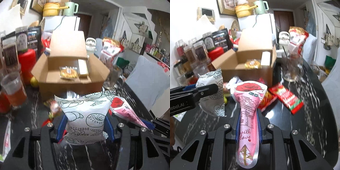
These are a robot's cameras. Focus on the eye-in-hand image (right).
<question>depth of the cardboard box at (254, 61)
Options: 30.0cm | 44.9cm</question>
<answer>44.9cm</answer>
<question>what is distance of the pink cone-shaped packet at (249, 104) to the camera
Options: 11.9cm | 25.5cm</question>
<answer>11.9cm</answer>
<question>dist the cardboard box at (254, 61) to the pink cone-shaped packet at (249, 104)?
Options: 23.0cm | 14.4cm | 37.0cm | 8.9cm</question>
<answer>37.0cm</answer>
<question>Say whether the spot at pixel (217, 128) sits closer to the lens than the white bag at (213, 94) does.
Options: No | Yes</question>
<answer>No</answer>
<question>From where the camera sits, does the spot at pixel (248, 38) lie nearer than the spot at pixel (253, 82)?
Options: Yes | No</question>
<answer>No</answer>
